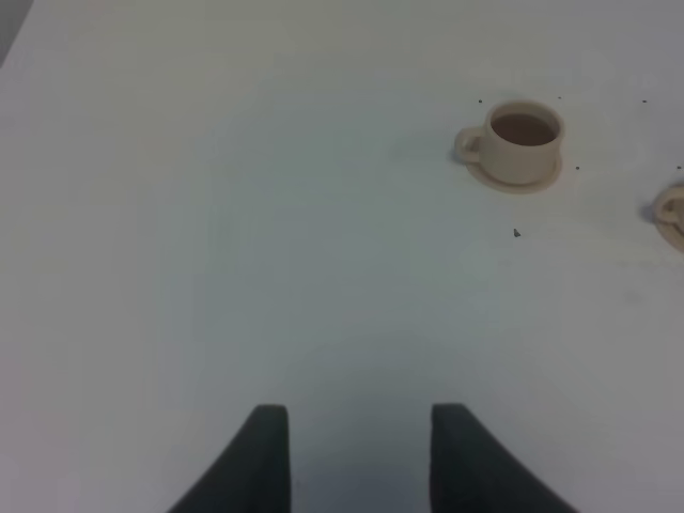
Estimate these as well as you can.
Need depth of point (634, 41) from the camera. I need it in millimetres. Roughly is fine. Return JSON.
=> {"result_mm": 593}
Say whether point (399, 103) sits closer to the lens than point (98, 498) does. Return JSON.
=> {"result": false}
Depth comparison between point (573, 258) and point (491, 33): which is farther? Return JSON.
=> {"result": "point (491, 33)"}
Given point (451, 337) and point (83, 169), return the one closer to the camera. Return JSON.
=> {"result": "point (451, 337)"}
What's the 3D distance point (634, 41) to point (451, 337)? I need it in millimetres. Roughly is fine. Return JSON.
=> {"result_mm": 364}
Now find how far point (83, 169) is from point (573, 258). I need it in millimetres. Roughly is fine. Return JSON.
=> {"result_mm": 363}
